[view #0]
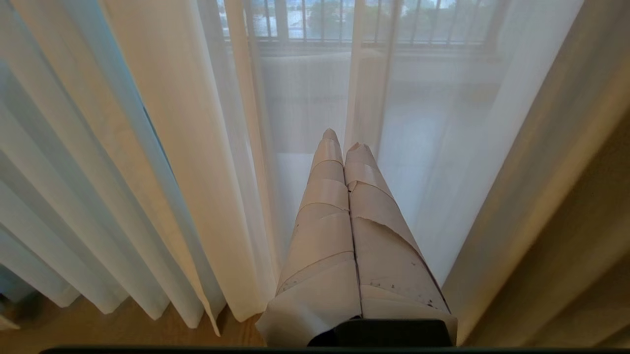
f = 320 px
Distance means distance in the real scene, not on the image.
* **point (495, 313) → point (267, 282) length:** 76.8 cm
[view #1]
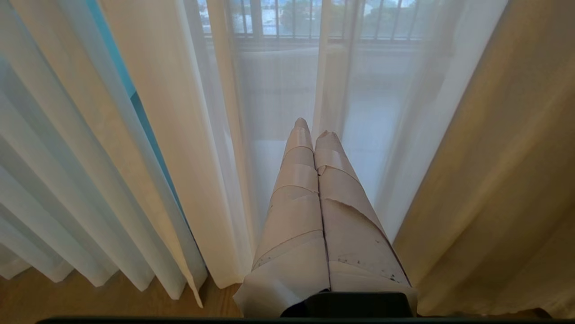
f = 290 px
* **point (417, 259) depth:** 102.4 cm
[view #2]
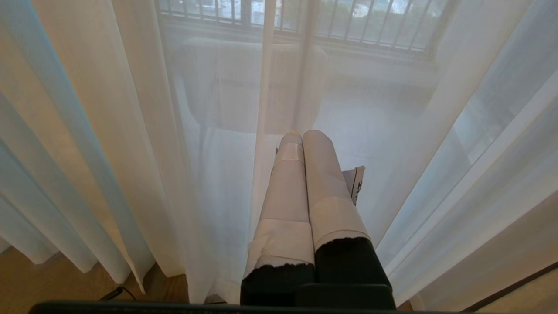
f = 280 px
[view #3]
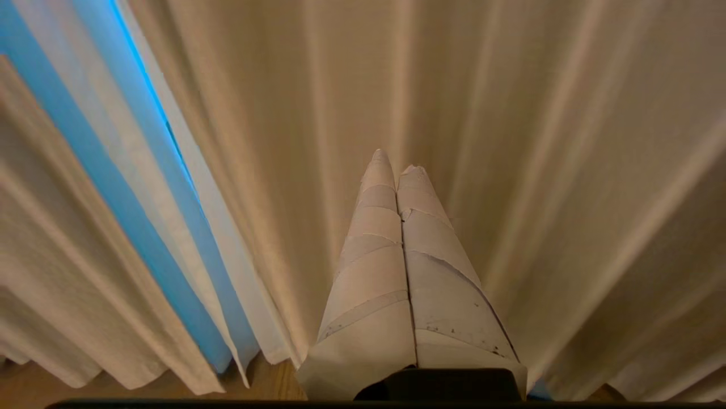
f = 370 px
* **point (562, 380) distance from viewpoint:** 109.8 cm
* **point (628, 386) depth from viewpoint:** 96.2 cm
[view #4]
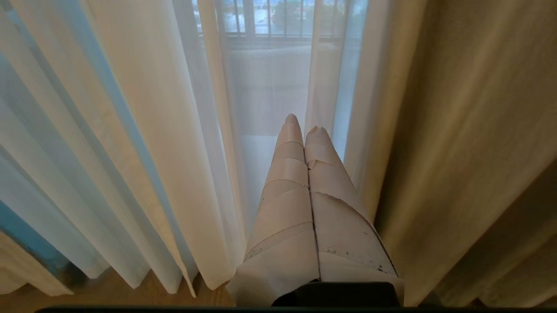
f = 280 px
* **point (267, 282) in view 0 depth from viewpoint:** 115.4 cm
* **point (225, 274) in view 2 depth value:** 98.8 cm
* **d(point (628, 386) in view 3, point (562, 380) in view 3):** 17.5 cm
